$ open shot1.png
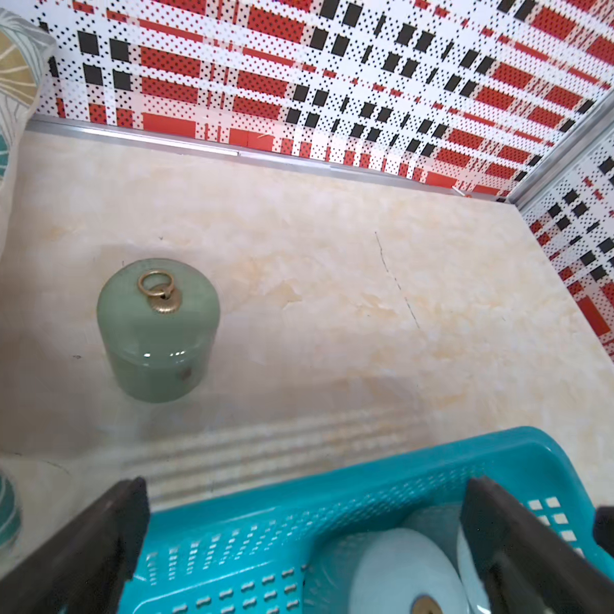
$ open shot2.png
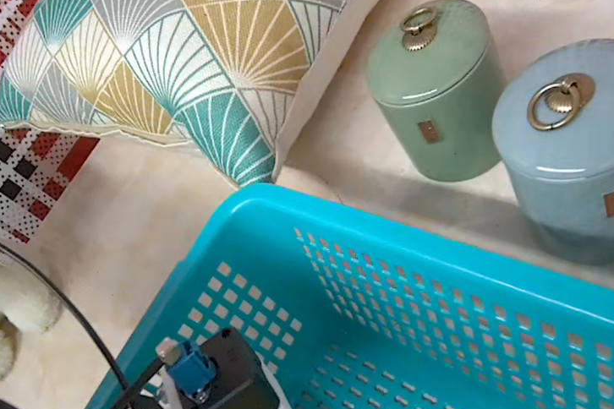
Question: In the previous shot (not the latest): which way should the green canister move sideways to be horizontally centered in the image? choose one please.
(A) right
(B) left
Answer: A

